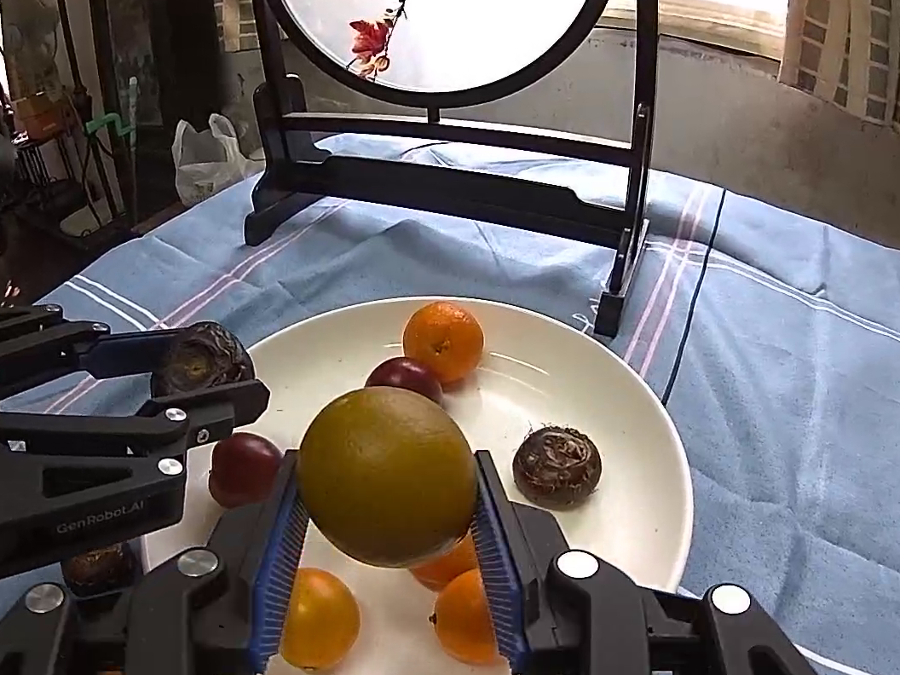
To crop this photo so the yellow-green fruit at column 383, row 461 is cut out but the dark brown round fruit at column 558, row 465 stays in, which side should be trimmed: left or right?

left

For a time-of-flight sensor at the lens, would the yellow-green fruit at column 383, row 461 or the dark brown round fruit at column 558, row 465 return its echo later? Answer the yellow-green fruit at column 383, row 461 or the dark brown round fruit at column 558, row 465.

the dark brown round fruit

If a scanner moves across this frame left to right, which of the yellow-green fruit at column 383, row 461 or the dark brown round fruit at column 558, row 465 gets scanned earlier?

the yellow-green fruit

